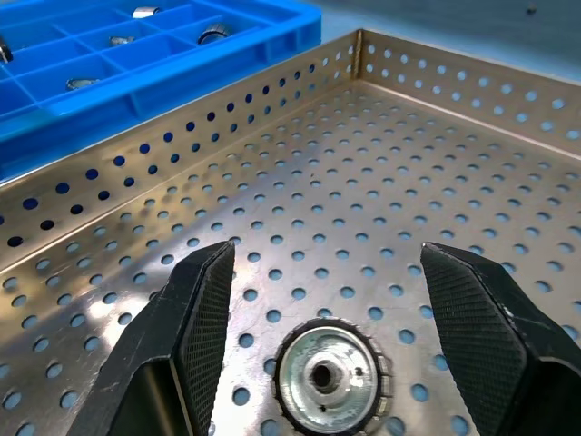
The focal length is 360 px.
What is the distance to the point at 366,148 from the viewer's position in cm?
23.6

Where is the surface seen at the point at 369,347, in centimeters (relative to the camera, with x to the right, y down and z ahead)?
(2.7, 4.1, 11.5)

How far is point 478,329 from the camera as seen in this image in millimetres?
73

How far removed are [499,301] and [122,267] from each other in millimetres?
166

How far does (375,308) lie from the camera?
156 millimetres

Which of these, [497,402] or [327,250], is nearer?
[497,402]

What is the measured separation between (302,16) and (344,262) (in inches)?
7.20

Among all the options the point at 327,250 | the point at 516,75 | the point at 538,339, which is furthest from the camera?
the point at 516,75

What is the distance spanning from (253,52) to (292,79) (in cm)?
3.8

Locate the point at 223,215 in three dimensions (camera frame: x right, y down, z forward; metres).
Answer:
(-0.034, -0.002, 0.200)

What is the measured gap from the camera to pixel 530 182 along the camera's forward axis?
206mm

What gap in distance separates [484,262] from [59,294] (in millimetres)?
179

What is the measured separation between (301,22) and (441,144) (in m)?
0.13

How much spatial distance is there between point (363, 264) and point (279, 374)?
0.07 metres

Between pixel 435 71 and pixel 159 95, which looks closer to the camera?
pixel 159 95

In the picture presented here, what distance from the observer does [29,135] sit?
166mm

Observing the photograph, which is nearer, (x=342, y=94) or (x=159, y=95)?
(x=159, y=95)

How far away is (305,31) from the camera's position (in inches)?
9.73

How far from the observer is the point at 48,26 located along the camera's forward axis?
0.32 meters

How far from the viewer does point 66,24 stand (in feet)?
1.07

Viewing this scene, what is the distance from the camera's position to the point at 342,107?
274 mm

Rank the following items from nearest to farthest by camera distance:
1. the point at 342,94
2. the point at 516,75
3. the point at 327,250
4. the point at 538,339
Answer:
the point at 538,339 < the point at 327,250 < the point at 516,75 < the point at 342,94

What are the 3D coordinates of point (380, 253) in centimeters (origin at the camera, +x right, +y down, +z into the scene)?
(4.7, 1.7, 17.6)
